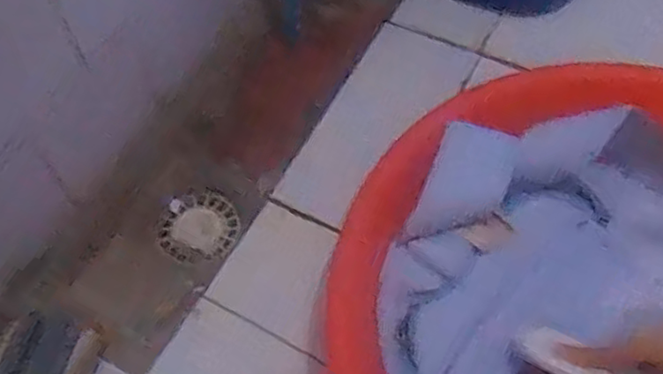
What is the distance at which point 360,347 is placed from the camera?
467 mm

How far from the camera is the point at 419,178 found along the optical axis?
0.54 m

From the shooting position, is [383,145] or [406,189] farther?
[383,145]

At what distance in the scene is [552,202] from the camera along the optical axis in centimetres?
57.7

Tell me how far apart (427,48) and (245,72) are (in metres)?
0.23

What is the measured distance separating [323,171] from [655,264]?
1.139 ft

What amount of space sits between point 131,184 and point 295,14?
0.30 m

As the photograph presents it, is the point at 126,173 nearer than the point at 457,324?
No

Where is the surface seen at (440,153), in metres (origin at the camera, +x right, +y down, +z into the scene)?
(0.093, -0.028, 0.544)

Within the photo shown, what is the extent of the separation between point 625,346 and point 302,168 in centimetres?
38.0

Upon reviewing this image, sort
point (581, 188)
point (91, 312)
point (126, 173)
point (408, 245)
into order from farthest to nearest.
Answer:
1. point (126, 173)
2. point (91, 312)
3. point (581, 188)
4. point (408, 245)

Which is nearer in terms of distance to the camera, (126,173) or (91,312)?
(91,312)

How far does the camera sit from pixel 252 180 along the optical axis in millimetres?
766

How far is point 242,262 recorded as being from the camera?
67.5 cm

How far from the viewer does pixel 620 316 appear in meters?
0.57

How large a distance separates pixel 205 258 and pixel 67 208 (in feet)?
0.51

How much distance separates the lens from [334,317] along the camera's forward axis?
1.510ft

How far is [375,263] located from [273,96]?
378mm

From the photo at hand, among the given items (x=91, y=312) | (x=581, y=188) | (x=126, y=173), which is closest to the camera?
(x=581, y=188)

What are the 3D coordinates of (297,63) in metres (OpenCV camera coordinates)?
(-0.044, -0.161, 0.836)

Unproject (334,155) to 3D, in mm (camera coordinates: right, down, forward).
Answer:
(4, -36, 733)

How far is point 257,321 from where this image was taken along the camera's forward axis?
64.3 centimetres

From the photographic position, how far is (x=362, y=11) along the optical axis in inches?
34.49
